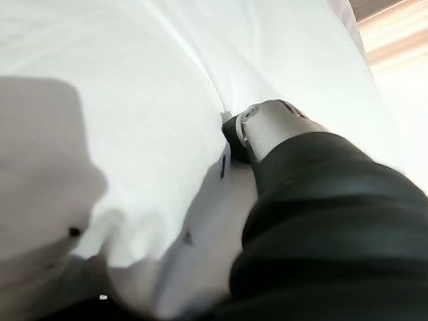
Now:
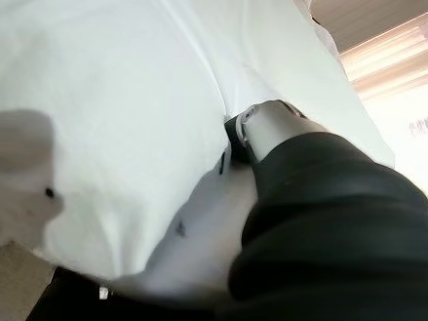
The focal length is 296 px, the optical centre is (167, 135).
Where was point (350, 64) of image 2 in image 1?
[370, 32]
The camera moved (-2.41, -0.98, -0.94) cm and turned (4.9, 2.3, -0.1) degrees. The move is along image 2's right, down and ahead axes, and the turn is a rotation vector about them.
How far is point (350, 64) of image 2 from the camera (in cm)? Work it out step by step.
Same point in image 1: (370, 32)
Lens distortion: small
Without the rotation = (370, 32) rotated by (-4.9, -2.3, 0.1) degrees = (348, 62)
Parallax in x = 348 - 350 = -2 px, too small to triangulate
Estimated depth: about 255.7 cm
